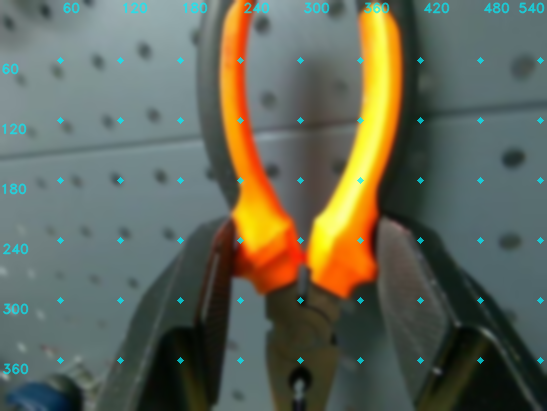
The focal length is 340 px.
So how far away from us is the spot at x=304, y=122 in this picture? The depth is 11.6 cm.
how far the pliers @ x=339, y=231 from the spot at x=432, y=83 roughly 5.4 cm
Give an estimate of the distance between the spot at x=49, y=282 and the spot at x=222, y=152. Somewhere around 15.1 cm.
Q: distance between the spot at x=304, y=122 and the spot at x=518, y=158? About 6.5 cm, straight-line.
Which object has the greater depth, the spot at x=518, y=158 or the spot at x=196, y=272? It's the spot at x=518, y=158.
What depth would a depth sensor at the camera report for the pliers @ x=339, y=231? Roughly 8.3 cm.
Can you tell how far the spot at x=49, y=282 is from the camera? It's about 17.6 cm away.
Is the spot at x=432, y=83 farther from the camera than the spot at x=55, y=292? no
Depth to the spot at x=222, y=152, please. Somewhere near 8.2 cm.
